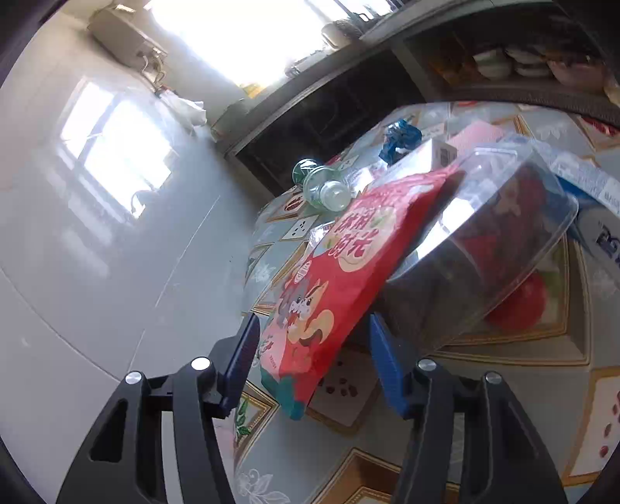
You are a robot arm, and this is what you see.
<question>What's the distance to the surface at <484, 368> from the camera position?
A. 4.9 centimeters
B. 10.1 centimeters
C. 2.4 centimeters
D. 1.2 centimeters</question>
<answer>B. 10.1 centimeters</answer>
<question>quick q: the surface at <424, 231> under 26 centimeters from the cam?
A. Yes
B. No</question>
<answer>A. Yes</answer>
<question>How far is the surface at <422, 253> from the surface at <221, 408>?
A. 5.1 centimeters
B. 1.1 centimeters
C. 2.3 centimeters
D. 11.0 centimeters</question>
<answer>D. 11.0 centimeters</answer>
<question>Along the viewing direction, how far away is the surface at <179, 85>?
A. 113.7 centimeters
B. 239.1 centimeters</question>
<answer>A. 113.7 centimeters</answer>
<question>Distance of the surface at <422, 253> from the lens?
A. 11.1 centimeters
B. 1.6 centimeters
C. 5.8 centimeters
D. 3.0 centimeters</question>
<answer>A. 11.1 centimeters</answer>
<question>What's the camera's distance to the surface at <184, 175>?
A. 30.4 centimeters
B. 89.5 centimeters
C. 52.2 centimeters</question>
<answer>C. 52.2 centimeters</answer>
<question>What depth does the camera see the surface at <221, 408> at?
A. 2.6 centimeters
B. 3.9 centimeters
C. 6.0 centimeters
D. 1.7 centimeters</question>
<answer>C. 6.0 centimeters</answer>
